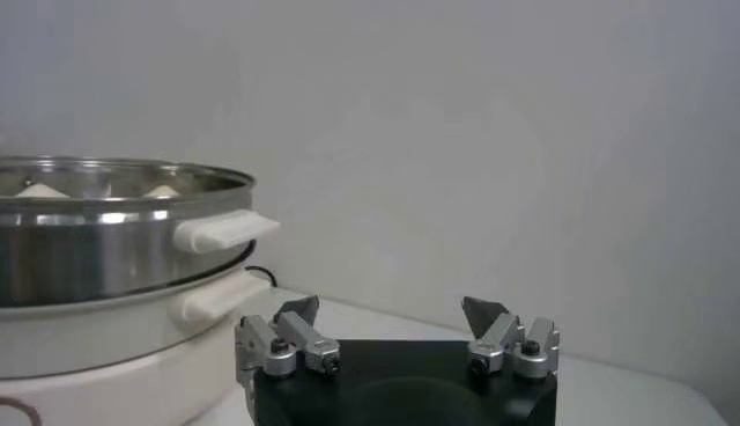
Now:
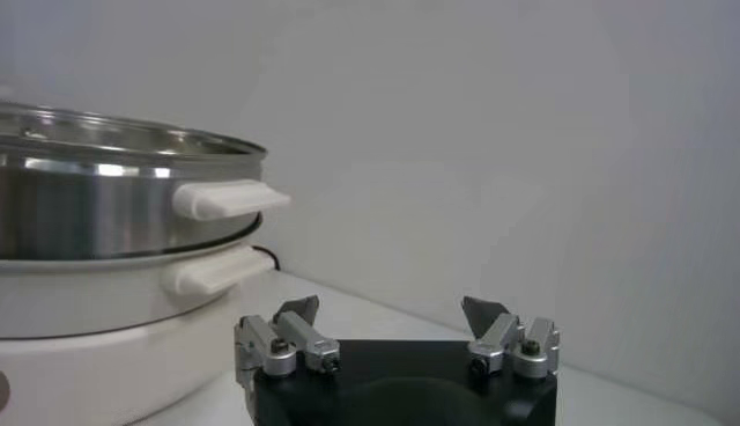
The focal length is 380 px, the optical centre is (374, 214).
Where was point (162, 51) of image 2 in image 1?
[147, 86]
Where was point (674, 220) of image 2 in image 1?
[641, 206]
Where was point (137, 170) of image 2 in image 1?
[137, 215]
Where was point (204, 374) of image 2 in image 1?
[214, 393]
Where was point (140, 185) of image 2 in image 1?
[141, 228]
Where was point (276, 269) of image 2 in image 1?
[273, 286]
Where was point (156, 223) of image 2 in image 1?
[159, 260]
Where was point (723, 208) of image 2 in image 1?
[683, 192]
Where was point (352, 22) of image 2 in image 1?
[325, 45]
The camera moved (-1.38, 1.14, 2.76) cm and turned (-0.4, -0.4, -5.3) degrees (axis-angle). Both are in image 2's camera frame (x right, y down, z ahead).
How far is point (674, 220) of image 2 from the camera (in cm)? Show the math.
Same point in image 1: (641, 206)
Lens distortion: small
Without the rotation = (641, 206) rotated by (0.4, 0.4, 5.3) degrees = (645, 228)
Shift in x = 645 - 674 = -29 px
Pixels from centre = 645 - 374 = 271 px
Depth = (focal length * move right - pixels from centre * move ahead) / shift = (380 * (-1.38) - 271 * 2.76) / (-29) = (-524.4 - 747.96) / (-29) = -1272.36 / (-29) = 43.9 cm
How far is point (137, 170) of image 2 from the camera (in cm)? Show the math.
Same point in image 1: (137, 215)
Lens distortion: small
Without the rotation = (137, 215) rotated by (0.4, 0.4, 5.3) degrees = (142, 191)
Shift in y = 191 - 170 = 21 px
Pixels from centre = 191 - 214 = -23 px
Depth = (focal length * move down - pixels from centre * move ahead) / shift = (380 * 1.14 - (-23) * 2.76) / 21 = (433.2 - (-63.48)) / 21 = 496.68 / 21 = 23.7 cm
